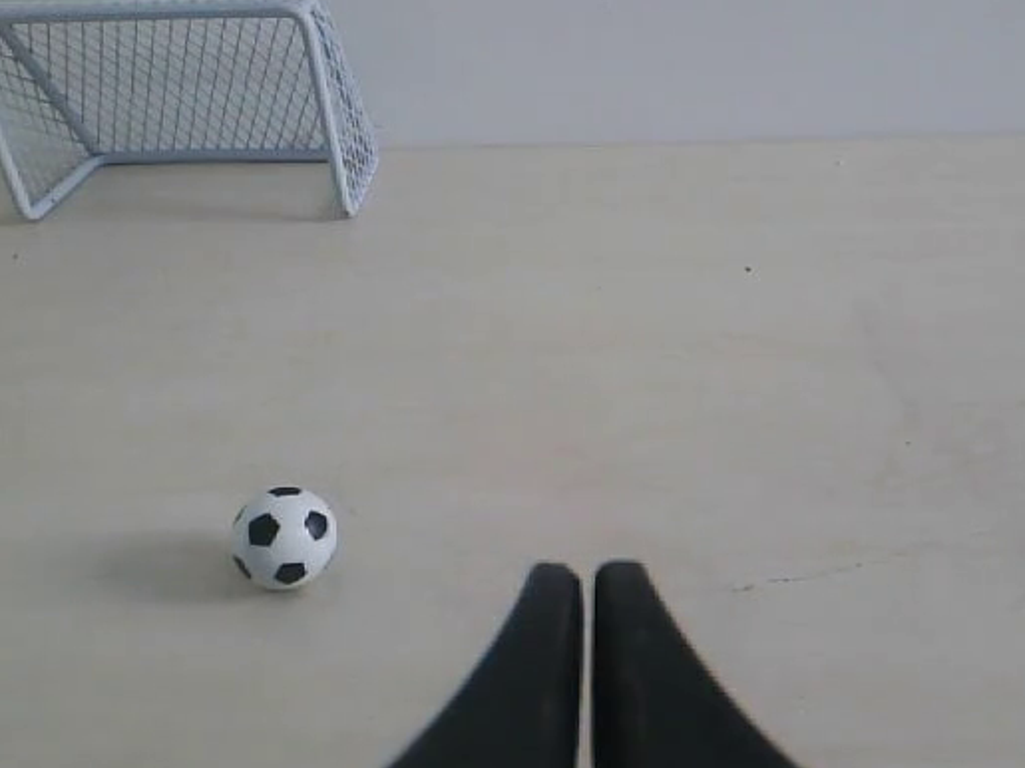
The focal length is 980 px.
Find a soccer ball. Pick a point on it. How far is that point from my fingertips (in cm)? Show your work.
Where the fingertips would meet: pixel (594, 628), depth ≈ 12.0 cm
Soccer ball: pixel (285, 530), depth ≈ 33.7 cm
Forward = object depth - fingertip depth = 33.7 - 12.0 = 21.7 cm
Right of the fingertips ≈ -10.6 cm
Down from the fingertips ≈ 2.4 cm
Straight-line distance = sqrt(forward^2 + right^2 + down^2) = sqrt(21.7^2 + (-10.6)^2 + 2.4^2) = 24.3 cm
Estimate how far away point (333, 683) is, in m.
0.323
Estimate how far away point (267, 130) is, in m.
0.661
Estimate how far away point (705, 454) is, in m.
0.407
